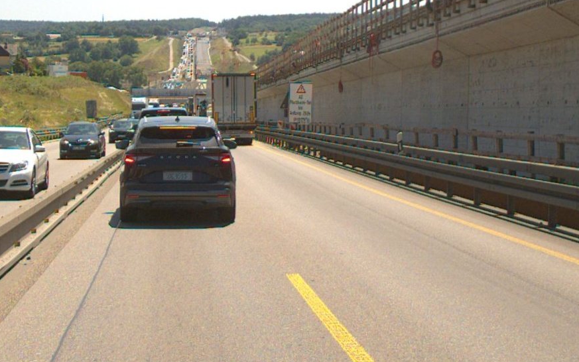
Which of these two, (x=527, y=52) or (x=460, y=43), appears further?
(x=460, y=43)

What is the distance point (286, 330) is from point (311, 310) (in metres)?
0.85

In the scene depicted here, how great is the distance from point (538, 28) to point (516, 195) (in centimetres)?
861

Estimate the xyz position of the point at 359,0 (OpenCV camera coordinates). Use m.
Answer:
(3.05, -7.52, 47.14)

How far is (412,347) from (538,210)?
12.9 meters

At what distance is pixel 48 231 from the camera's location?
1438 centimetres

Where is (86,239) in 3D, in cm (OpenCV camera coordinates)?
(-269, 73, 1407)

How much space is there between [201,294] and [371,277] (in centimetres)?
203

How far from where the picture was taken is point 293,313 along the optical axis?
8720mm

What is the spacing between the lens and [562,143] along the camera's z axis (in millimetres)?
22400

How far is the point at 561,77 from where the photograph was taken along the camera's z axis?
86.0 feet

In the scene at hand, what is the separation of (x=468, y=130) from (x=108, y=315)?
21.3 m

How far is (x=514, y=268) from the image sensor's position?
38.4 ft

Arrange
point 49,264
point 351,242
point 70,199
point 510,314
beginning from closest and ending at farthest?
point 510,314, point 49,264, point 351,242, point 70,199

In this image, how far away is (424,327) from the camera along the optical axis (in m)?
8.22

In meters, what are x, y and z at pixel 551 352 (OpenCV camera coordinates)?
(1.74, 1.08, 7.42)

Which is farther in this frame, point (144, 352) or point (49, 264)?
point (49, 264)

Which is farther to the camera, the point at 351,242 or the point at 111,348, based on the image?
the point at 351,242

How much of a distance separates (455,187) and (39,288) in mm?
14528

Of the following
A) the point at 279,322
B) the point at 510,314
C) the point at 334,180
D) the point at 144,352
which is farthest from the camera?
the point at 334,180

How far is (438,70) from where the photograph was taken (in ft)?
125

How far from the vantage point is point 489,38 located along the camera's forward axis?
30233 mm

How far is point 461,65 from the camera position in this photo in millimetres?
35066
